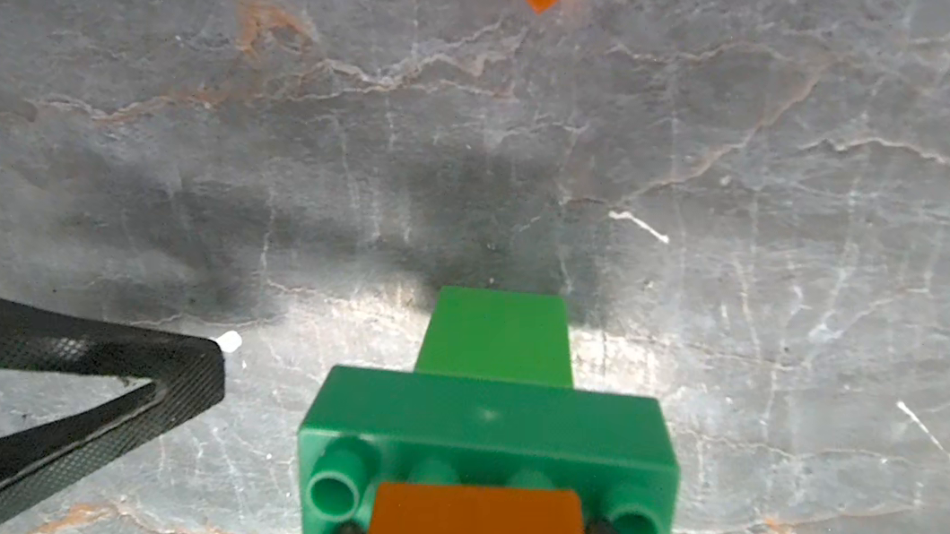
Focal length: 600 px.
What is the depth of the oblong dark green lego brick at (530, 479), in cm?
10.1
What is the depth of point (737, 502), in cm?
16.2
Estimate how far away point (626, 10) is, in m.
0.13
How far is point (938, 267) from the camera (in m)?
0.14
